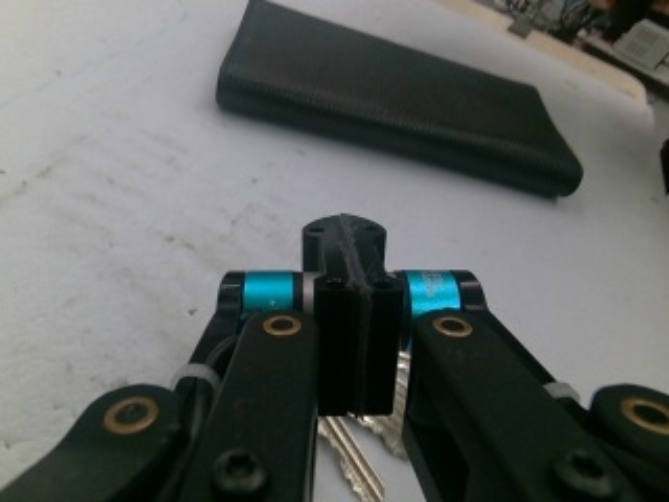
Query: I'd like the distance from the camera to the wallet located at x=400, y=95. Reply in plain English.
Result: About 23.8 centimetres from the camera.
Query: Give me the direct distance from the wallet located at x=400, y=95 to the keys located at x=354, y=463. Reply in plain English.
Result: 18.0 centimetres
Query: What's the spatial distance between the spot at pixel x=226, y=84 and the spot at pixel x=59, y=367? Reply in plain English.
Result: I'd say 13.9 centimetres.
